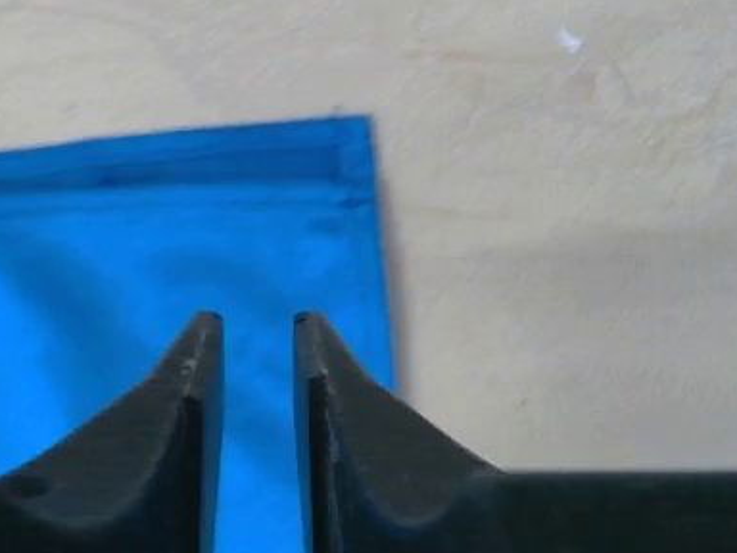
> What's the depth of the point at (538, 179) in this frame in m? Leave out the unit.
0.231
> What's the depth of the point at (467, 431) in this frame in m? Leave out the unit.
0.229
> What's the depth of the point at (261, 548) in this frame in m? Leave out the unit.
0.231
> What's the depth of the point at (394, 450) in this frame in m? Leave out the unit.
0.086
